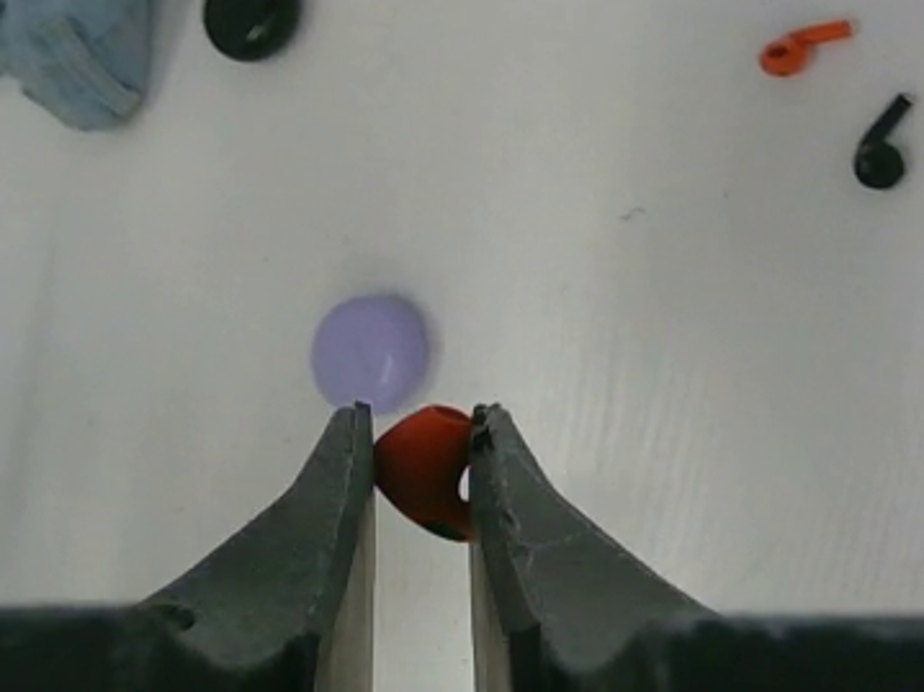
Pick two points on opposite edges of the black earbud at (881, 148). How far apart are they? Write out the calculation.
Actual size ≈ 2.7 cm
Opposite edges: (877, 189), (886, 110)
Size in the image = √((886 - 877)² + (189 - 110)²) = 80 px
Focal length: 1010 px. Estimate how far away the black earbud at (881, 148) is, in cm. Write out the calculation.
Depth = focal length × actual size / size in the image = 1010 × 2.7 / 80 = 34.1 cm
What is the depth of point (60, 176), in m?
0.513
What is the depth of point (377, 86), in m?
0.430
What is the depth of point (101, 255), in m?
0.495
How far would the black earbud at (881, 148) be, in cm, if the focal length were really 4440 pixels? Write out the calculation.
Depth = focal length × actual size / size in the image = 4440 × 2.7 / 80 = 149.8 cm
